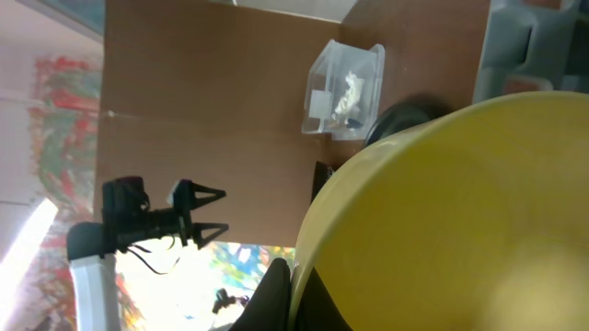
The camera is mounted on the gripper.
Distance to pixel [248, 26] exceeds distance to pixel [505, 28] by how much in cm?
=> 82.6 centimetres
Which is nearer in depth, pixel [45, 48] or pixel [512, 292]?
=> Pixel [512, 292]
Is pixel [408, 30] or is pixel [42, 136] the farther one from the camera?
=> Pixel [42, 136]
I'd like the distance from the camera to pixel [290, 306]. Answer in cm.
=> 7.0 centimetres
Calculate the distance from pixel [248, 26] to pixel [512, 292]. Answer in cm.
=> 101.9 centimetres
